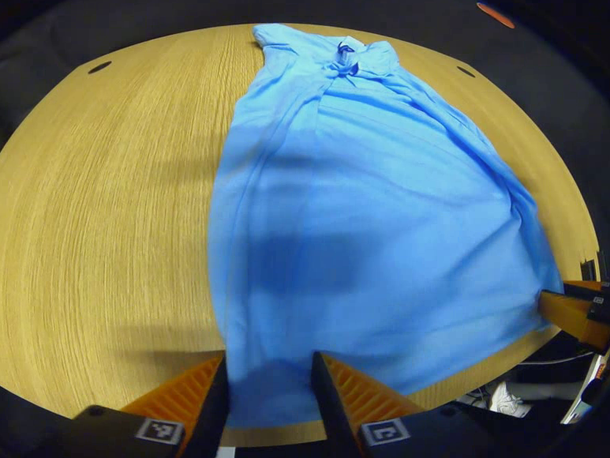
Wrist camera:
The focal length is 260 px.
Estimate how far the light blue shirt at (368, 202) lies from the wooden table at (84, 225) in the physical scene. 217 millimetres
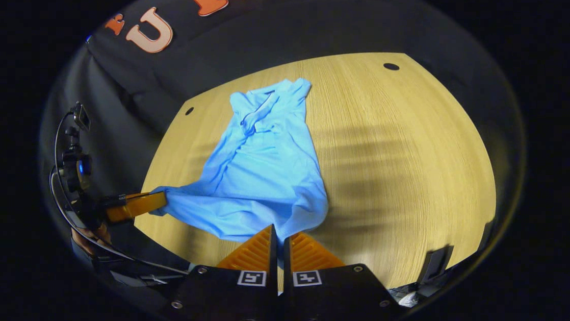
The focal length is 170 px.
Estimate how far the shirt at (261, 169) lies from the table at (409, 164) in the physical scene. 266 millimetres
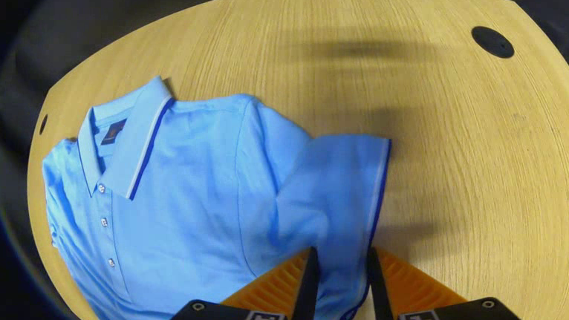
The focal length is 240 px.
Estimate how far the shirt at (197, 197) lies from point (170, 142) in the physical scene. 57 millimetres
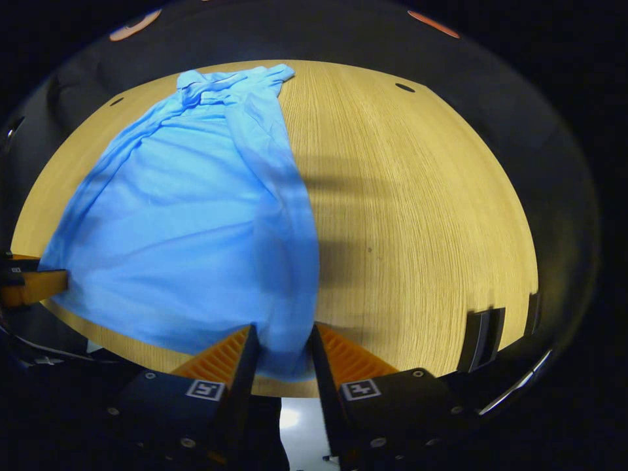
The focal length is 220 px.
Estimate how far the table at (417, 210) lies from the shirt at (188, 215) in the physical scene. 200 millimetres
